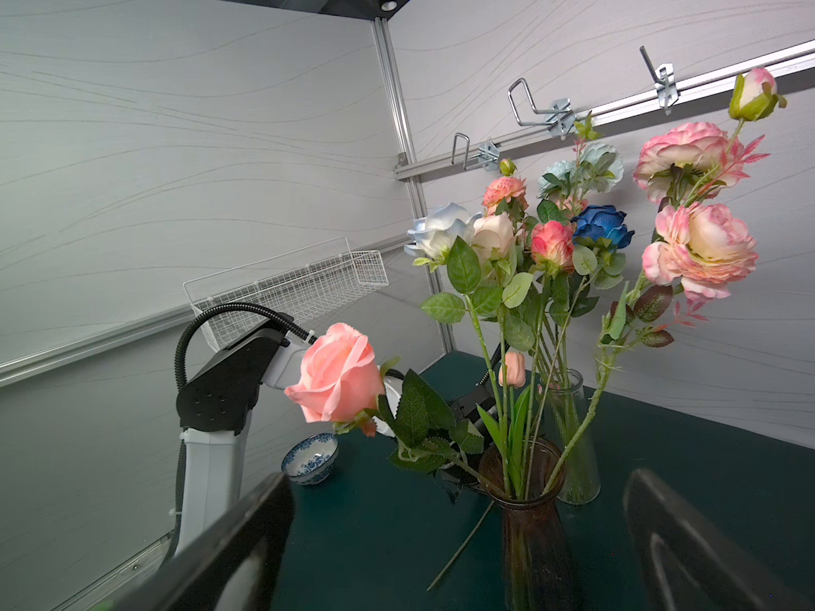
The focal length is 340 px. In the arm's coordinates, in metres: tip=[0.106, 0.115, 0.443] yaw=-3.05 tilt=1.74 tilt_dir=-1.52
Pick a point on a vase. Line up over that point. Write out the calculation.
Vase: at (539, 574)
Spot straight below the gripper: below the image
Offset right in the image ≈ 0.038 m
Offset up in the image ≈ 0.219 m
Image right, in the arm's axes = (cos(yaw), sin(yaw)) = (cos(-3.05), sin(-3.05)) = (-0.996, -0.091)
Image up, in the arm's axes = (-sin(yaw), cos(yaw)) = (0.091, -0.996)
Move = offset right × image right + offset up × image up = 0.038 × (-0.996, -0.091) + 0.219 × (0.091, -0.996) = (-0.018, -0.222) m
New position = tip + move = (0.106, 0.115) + (-0.018, -0.222) = (0.088, -0.107) m
Length of the move = √((-0.018)² + (-0.222)²) = 0.223 m
Lined up before moving (within 0.02 m)? 0.223 ≥ 0.02, so no
